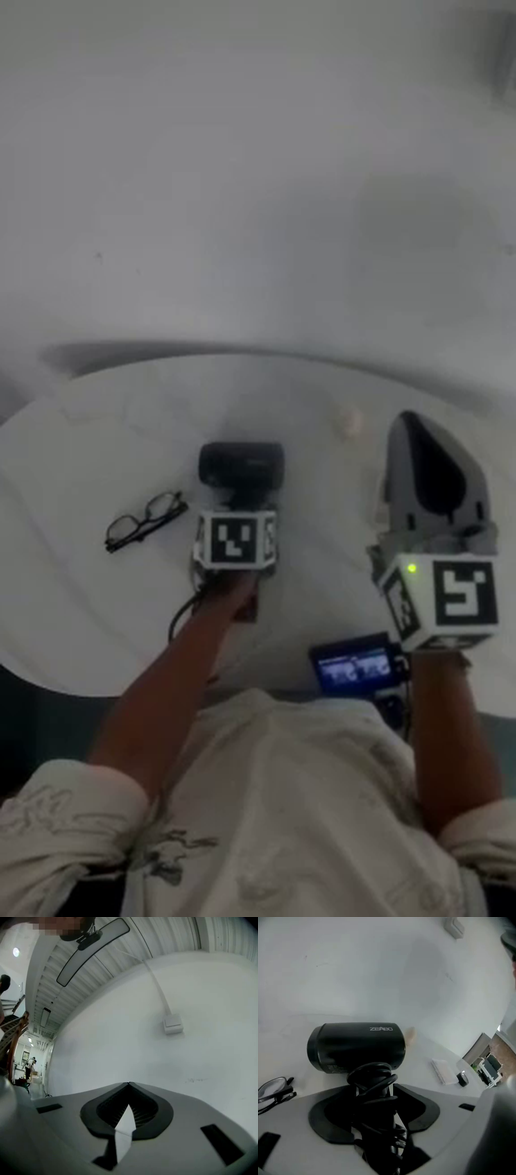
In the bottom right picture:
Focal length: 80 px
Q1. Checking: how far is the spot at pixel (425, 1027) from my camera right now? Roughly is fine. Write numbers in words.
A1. Thirty-nine centimetres.

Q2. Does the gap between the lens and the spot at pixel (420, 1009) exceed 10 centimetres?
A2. Yes.

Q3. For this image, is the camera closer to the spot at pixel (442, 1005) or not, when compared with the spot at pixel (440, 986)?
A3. No.

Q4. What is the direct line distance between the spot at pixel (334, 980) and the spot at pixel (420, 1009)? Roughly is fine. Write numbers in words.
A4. Thirty-eight centimetres.

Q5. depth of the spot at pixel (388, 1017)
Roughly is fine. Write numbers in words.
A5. Thirty-four centimetres.

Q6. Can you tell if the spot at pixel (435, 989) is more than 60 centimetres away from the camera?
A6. No.

